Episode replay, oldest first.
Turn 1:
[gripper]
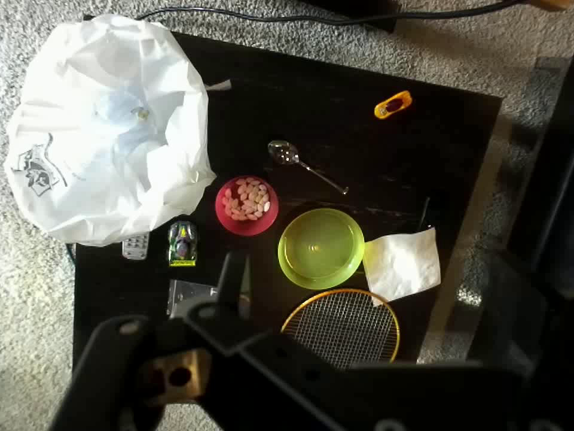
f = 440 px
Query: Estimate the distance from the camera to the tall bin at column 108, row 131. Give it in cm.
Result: 57.3 cm
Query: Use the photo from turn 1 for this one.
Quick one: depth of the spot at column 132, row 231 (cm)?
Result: 55.1 cm
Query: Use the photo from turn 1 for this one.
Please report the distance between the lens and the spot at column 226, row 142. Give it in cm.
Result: 83.6 cm
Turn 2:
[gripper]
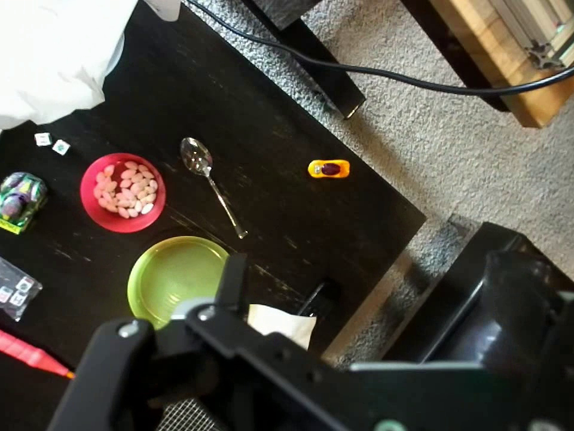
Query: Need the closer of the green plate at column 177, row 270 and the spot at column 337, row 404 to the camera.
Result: the spot at column 337, row 404
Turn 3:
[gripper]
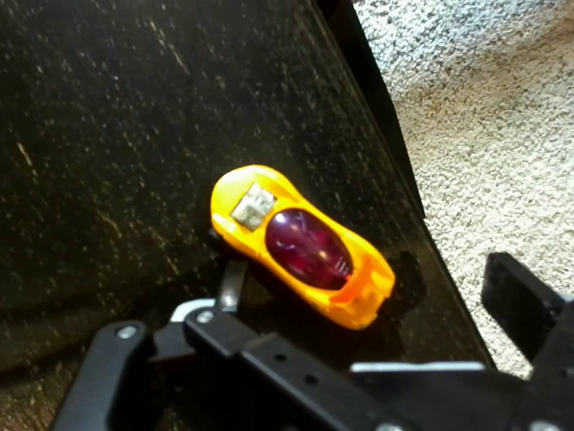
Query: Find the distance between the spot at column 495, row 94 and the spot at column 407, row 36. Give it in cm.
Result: 17.3 cm
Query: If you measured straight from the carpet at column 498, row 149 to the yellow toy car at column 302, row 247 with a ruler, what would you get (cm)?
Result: 64.9 cm
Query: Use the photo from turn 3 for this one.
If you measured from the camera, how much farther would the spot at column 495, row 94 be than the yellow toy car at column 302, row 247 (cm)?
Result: 55.3 cm
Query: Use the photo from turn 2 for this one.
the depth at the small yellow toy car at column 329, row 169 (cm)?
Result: 77.5 cm
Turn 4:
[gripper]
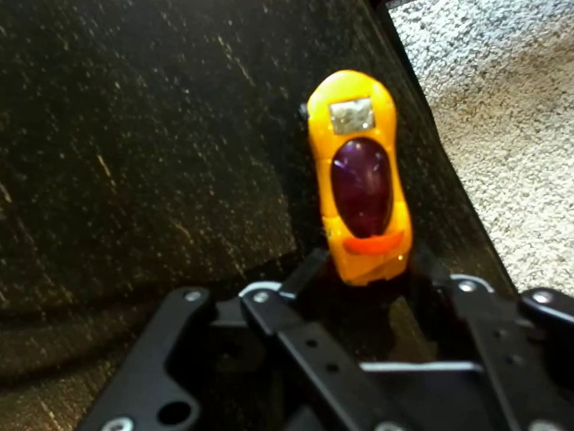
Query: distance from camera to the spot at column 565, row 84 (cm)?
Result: 70.0 cm
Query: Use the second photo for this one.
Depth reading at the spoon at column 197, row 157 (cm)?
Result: 71.1 cm
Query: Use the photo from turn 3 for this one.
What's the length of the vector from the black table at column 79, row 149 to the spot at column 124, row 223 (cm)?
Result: 3.0 cm
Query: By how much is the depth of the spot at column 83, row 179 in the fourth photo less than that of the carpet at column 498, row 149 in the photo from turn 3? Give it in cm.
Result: 54.2 cm
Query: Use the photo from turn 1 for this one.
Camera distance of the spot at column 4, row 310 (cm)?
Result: 137.4 cm
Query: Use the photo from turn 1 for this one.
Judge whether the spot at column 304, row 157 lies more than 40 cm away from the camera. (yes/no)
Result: yes
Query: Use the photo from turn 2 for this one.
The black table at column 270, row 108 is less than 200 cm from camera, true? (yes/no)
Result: yes
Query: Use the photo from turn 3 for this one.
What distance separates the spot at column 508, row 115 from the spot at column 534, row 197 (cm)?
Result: 13.7 cm
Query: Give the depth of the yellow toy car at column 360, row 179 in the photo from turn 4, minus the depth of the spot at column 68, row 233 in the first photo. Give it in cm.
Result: -41.7 cm
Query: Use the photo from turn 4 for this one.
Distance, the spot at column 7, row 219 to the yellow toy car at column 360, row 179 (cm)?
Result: 11.8 cm
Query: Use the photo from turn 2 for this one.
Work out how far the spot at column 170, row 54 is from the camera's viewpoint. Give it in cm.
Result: 67.5 cm
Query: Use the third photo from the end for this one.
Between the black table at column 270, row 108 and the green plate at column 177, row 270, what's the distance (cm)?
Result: 31.7 cm
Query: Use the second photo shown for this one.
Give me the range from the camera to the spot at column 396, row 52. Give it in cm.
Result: 119.7 cm
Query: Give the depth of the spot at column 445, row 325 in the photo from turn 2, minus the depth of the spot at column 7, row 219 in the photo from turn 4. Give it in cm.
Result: 92.5 cm
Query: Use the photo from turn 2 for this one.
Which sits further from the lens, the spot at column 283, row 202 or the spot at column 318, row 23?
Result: the spot at column 318, row 23
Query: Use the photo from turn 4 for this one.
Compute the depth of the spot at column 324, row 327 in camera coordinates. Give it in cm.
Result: 10.1 cm
